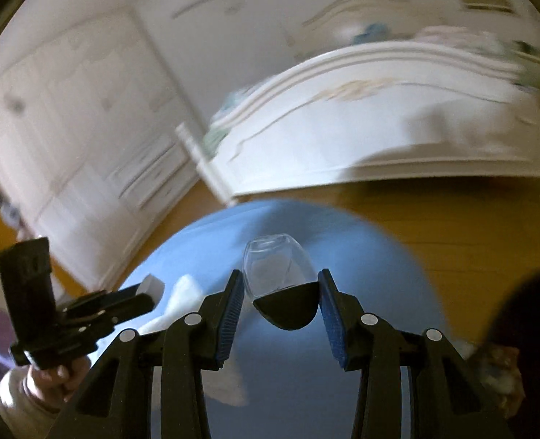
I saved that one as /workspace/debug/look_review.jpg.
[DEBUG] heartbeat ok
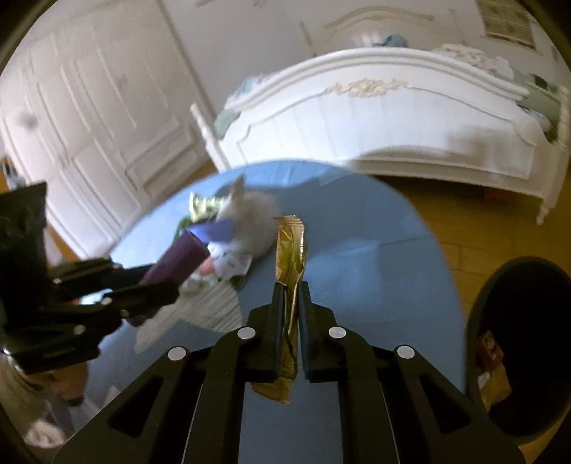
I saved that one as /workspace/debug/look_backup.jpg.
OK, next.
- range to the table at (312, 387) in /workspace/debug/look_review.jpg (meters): 0.13
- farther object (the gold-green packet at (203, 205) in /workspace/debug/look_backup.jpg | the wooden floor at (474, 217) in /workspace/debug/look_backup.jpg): wooden floor
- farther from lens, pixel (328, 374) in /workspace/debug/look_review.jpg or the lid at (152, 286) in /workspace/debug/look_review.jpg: lid at (152, 286) in /workspace/debug/look_review.jpg
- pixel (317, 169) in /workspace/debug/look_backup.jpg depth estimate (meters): 0.30
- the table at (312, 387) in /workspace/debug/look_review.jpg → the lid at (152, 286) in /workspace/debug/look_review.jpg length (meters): 0.17
